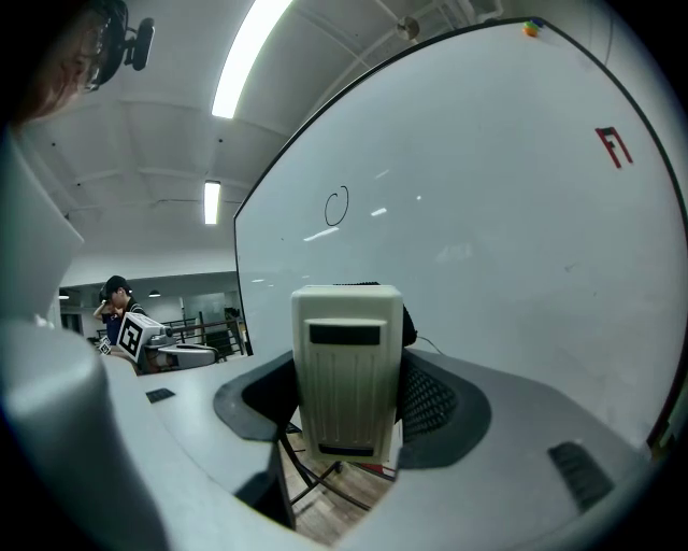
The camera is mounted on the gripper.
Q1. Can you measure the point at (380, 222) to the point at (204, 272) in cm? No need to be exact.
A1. 494

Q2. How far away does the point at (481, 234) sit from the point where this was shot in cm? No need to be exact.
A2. 15

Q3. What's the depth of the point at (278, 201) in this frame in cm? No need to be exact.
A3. 41

